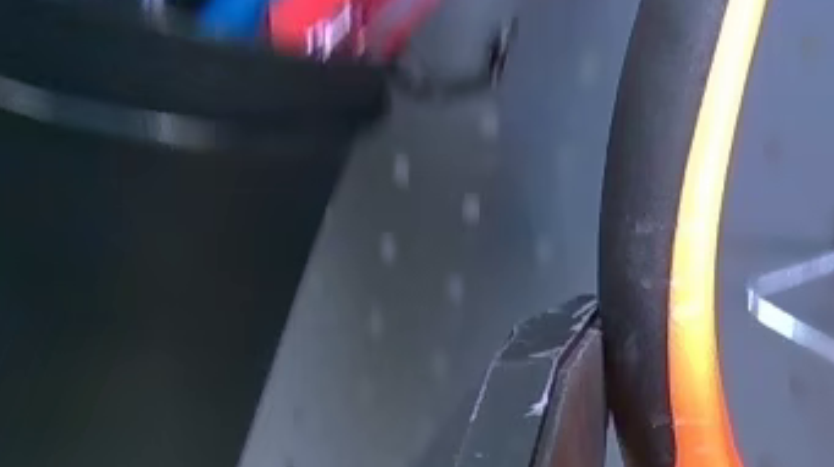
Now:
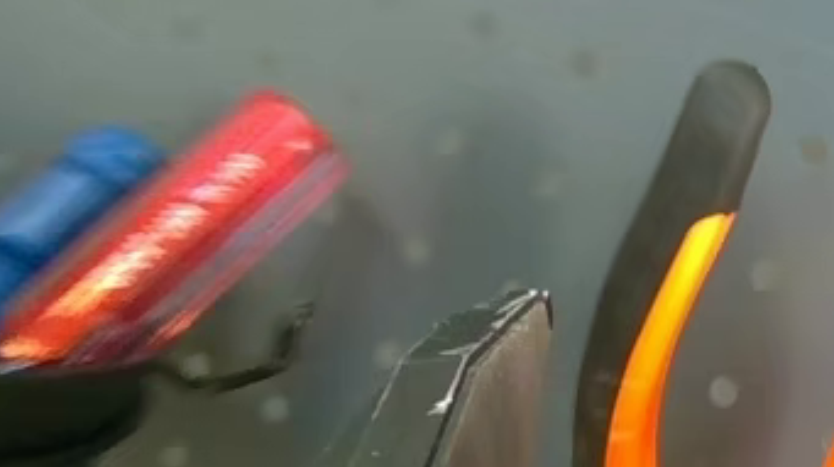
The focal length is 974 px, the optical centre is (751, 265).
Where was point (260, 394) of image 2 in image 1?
[478, 110]
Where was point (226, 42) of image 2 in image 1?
out of view
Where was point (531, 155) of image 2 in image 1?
out of view
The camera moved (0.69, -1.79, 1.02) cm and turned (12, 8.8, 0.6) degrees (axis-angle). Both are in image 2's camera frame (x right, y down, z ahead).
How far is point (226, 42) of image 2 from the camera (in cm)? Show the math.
In image 1: out of view, so can't triangulate
Depth by eye ≈ 21.6 cm
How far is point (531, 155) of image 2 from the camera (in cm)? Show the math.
In image 1: out of view, so can't triangulate
Depth by eye ≈ 19.5 cm
